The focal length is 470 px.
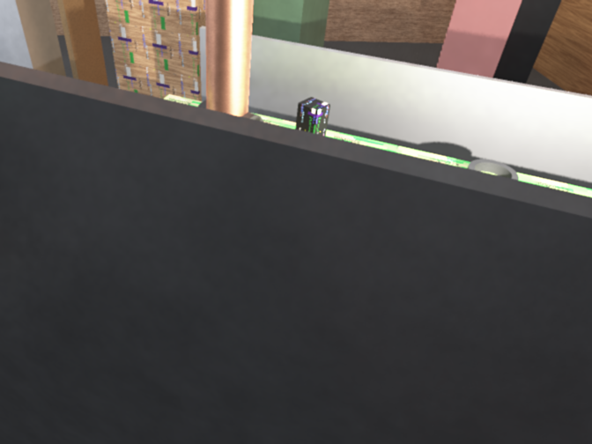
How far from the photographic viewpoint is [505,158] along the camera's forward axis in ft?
4.29

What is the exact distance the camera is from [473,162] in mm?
1068

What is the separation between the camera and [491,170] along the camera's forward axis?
1.08 metres

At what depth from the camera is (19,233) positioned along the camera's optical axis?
39.7 cm

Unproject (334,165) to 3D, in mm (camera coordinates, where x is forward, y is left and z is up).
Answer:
(258, -21, 31)

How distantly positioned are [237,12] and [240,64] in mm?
76

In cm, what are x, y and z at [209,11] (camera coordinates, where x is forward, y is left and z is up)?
(66.2, 12.5, 30.1)

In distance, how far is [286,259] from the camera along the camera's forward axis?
312mm

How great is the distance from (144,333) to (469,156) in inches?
44.61

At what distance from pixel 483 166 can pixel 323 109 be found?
0.45 metres

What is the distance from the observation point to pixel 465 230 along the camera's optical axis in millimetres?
258

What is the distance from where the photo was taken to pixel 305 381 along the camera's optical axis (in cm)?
38.7

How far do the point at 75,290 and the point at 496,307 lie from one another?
352 mm

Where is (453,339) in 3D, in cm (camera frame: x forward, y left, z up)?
(30.7, -10.0, -7.5)

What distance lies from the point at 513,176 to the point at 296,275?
2.834 feet

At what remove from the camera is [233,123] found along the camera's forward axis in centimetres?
27.4

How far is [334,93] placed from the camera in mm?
1342
